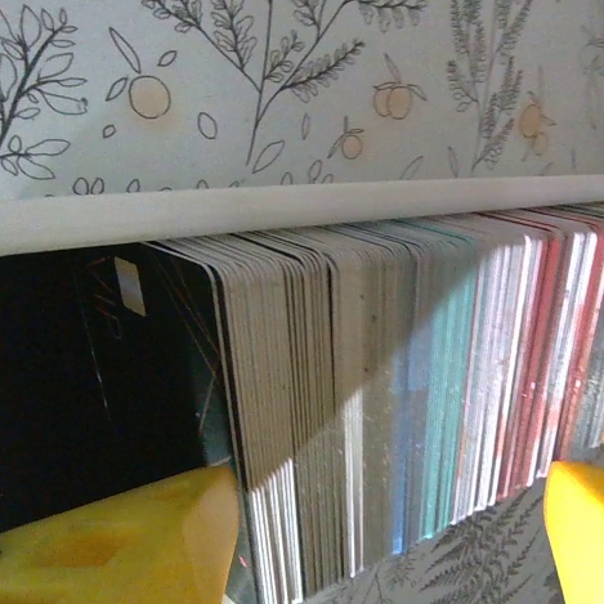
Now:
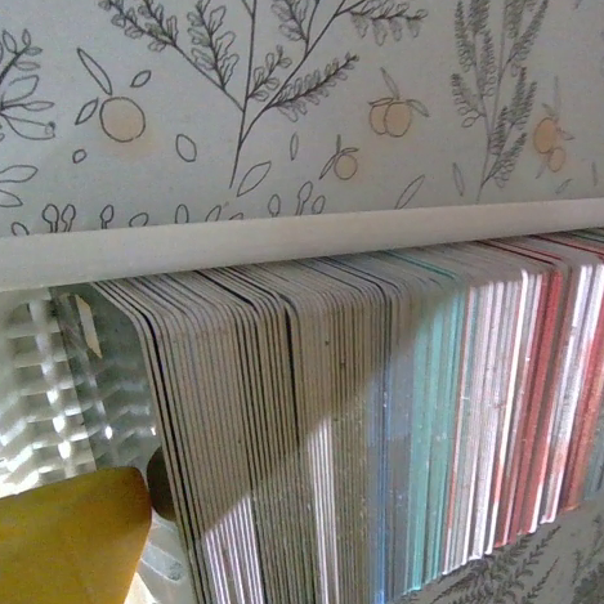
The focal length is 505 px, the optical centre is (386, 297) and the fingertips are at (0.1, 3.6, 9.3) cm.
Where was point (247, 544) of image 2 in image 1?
[286, 486]
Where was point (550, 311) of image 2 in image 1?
[548, 273]
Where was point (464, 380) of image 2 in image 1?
[475, 336]
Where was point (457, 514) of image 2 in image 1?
[466, 465]
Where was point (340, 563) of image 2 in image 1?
[365, 508]
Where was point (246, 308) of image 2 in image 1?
[294, 263]
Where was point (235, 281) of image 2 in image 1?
[278, 241]
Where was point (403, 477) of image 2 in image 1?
[421, 426]
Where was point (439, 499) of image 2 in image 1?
[451, 449]
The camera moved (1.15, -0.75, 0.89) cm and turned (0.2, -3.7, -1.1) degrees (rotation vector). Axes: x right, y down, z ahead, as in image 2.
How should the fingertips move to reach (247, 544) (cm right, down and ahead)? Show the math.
Match in image 1: (286, 486)
Lens distortion: small
Corrected for the turn = (286, 486) rotated by (-0.2, 3.7, 1.1) degrees = (316, 484)
Parallax in x = 316 - 247 = 69 px
Pixels from centre = 316 - 386 = -70 px
Depth = (focal length * move right - pixels from centre * move ahead) / parallax = (505 * 1.15 - (-70) * 0.89) / 69 = (580.75 - (-62.3)) / 69 = 643.05 / 69 = 9.3 cm
Right of the camera = (x - centre x) * depth / focal length = (247 - 386) * 9.3 / 505 = -2.6 cm
Down from the camera = (y - centre y) * depth / focal length = (544 - 297) * 9.3 / 505 = 4.5 cm
From the fingertips = (right, down, depth) - fingertips = (-2.6, 4.5, 9.3) - (0.1, 3.6, 9.3) = (-2.7, 0.9, 0.0) cm
Is that point where the fingertips would close? maybe
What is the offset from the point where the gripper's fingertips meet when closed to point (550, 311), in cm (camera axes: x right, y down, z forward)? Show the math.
Match in image 1: (548, 273)
Lens distortion: small
Corrected for the turn = (548, 273) rotated by (-0.2, 3.7, 1.1) degrees = (585, 278)
Parallax in x = 585 - 550 = 35 px
Pixels from centre = 585 - 386 = 199 px
Depth = (focal length * move right - pixels from centre * move ahead) / parallax = (505 * 1.15 - 199 * 0.89) / 35 = (580.75 - 177.11) / 35 = 403.64 / 35 = 11.5 cm
Right of the camera = (x - centre x) * depth / focal length = (550 - 386) * 11.5 / 505 = 3.7 cm
Down from the camera = (y - centre y) * depth / focal length = (311 - 297) * 11.5 / 505 = 0.3 cm
From the fingertips = (right, down, depth) - fingertips = (3.7, 0.3, 11.5) - (0.1, 3.6, 9.3) = (3.6, -3.3, 2.2) cm
Is that point where the fingertips would close? no
